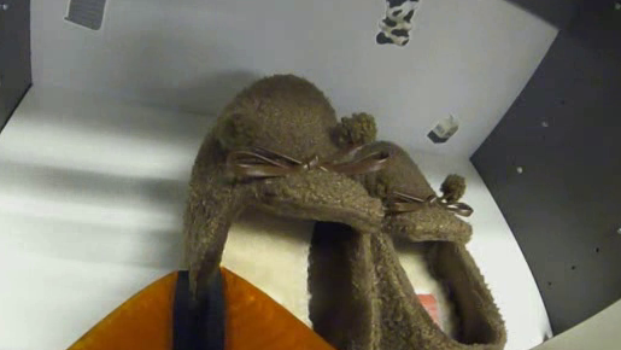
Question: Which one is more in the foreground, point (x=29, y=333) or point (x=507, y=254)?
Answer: Point (x=29, y=333) sits closer.

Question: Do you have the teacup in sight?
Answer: no

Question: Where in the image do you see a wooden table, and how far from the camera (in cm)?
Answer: No wooden table in view, so I can't say.

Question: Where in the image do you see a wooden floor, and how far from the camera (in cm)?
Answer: I can't answer that: there isn't a wooden floor in the photo.

